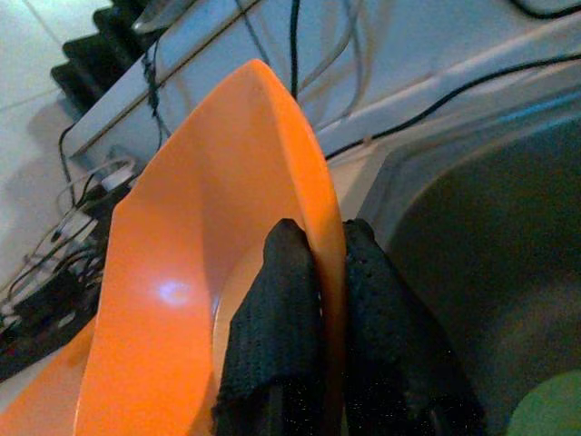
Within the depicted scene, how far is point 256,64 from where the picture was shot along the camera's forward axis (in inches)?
4.57

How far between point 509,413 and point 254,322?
0.29m

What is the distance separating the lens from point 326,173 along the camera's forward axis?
0.09 metres

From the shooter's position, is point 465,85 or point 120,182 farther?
point 120,182

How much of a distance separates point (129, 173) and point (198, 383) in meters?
0.49

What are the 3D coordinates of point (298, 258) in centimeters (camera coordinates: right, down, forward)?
(0.2, 0.9, 7.1)

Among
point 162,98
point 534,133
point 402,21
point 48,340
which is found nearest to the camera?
point 534,133

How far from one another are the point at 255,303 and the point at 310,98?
412 millimetres

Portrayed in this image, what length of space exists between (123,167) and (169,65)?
214 mm

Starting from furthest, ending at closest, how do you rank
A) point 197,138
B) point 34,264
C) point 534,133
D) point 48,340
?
point 34,264
point 48,340
point 534,133
point 197,138

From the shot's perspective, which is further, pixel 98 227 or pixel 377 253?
pixel 98 227

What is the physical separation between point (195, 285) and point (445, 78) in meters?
0.32

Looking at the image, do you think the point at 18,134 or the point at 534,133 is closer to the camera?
the point at 534,133

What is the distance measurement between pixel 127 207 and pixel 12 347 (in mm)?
391

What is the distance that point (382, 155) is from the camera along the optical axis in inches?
14.74

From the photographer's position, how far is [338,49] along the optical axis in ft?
1.27

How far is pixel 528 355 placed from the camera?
11.32 inches

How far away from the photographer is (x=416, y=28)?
13.85 inches

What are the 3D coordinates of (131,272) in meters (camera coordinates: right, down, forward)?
(-0.097, 0.035, 0.222)

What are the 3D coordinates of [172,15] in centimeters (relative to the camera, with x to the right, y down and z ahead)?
(-13.8, -23.3, 42.3)

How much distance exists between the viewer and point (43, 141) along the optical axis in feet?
2.33

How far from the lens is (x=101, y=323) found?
0.685 ft

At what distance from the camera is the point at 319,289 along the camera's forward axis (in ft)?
0.23
